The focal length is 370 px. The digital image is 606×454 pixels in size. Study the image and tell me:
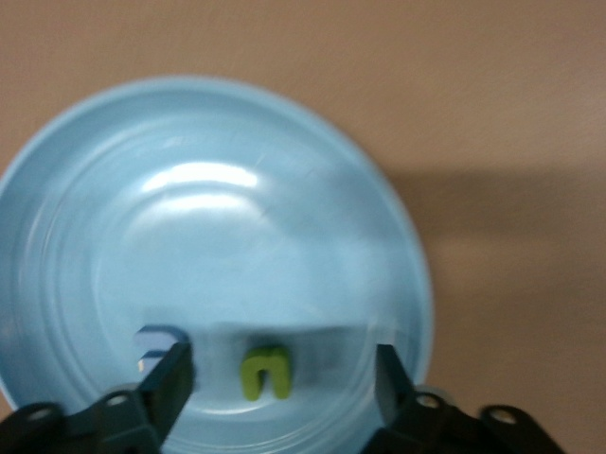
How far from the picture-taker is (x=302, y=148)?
15.3 centimetres

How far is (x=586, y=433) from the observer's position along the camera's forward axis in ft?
0.573

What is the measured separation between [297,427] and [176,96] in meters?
0.161

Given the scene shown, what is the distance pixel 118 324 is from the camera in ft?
0.595

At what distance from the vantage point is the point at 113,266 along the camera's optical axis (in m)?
0.177

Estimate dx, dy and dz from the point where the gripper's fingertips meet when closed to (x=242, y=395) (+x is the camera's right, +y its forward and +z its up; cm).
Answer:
(-2.1, 1.7, -1.9)

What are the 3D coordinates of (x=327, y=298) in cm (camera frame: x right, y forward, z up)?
(1.0, 16.9, -3.1)

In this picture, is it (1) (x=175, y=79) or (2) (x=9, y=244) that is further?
(2) (x=9, y=244)

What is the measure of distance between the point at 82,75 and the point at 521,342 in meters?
0.240

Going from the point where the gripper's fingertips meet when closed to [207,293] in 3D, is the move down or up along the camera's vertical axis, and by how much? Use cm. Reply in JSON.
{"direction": "up", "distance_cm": 3.2}

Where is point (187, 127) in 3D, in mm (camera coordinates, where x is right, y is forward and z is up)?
(-51, 158, 45)

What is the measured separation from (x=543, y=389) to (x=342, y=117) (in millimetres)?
159

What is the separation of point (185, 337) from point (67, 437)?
0.260 ft

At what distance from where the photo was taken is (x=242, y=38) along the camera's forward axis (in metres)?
0.160

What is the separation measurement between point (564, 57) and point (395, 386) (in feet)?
0.486

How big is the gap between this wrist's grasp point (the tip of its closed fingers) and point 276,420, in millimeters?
36

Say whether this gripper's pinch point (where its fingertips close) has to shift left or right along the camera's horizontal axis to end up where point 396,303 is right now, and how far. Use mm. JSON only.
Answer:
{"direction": "right", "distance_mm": 49}

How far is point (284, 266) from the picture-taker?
0.169 meters

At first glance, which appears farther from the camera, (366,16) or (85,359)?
(85,359)

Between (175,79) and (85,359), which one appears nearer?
(175,79)

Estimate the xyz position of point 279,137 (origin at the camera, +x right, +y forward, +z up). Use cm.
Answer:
(-1.1, 15.4, 3.9)

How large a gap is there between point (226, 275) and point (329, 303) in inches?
1.96

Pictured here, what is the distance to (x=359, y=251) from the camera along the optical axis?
16.3cm

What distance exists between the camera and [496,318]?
0.557ft

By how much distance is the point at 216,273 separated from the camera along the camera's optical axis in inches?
6.81
